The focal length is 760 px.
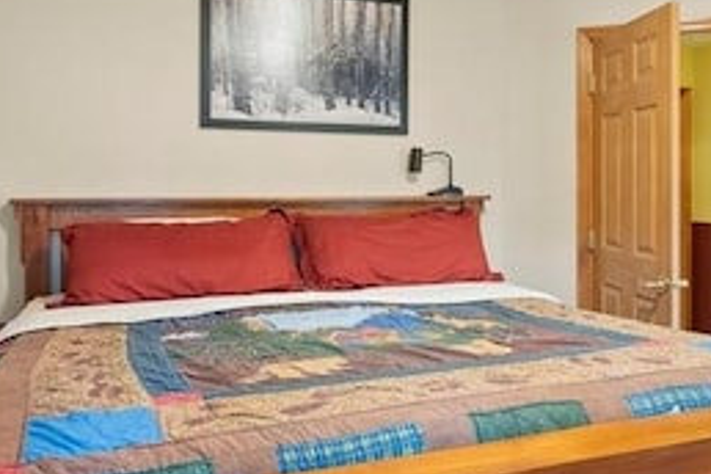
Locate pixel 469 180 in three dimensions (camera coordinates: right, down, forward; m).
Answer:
(0.60, -0.30, 3.86)

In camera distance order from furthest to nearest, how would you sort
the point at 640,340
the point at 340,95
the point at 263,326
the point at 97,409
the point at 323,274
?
the point at 340,95 → the point at 323,274 → the point at 263,326 → the point at 640,340 → the point at 97,409

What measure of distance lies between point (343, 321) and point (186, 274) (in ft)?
2.48

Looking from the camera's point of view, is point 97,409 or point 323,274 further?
point 323,274

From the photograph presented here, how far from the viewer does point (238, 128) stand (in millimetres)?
3416

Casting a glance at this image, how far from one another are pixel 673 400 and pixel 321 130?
7.68ft

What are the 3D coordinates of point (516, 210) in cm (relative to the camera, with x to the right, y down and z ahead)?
(85, -14, 387)

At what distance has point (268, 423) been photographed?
132 cm

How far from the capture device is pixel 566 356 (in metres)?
1.75

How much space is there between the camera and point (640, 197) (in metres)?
2.96

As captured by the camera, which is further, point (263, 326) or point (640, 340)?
point (263, 326)

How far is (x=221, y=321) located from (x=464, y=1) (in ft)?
7.36

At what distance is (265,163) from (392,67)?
79 centimetres

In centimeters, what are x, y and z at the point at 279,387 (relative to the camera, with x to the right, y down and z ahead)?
(-15, 30, 156)

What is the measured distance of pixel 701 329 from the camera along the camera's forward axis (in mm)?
4621

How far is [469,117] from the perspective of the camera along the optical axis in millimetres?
3837

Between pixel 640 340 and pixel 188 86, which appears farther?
pixel 188 86

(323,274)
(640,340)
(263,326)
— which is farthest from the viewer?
(323,274)

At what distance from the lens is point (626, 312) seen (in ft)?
10.2

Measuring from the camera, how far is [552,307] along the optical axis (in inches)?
100

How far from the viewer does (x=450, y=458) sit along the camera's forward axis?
1209mm

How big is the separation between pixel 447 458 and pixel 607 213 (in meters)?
2.36

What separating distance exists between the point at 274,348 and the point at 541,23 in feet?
8.40
